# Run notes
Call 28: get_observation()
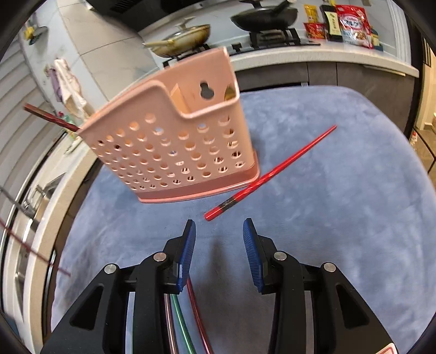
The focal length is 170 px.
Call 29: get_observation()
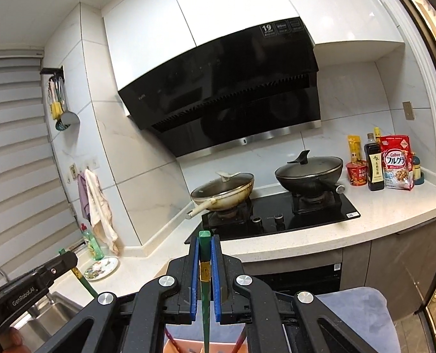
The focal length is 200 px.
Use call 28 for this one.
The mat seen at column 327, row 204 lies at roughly 14.9 centimetres from the camera.
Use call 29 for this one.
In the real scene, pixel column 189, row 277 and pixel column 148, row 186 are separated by 93.8 centimetres, point to point.
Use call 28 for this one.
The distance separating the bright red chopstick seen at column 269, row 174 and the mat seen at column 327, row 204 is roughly 7.8 centimetres.
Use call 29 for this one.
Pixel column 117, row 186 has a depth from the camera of 75.9 centimetres.
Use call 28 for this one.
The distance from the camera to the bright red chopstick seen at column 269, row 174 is 19.5 centimetres.
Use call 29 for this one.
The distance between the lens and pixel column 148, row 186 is 95.4 centimetres.
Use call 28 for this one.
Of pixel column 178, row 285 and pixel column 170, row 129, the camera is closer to pixel column 178, row 285.
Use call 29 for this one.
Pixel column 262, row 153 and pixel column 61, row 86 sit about 118.8 centimetres from each other.
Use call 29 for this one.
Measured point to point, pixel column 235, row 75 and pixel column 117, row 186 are 67.8 centimetres apart.
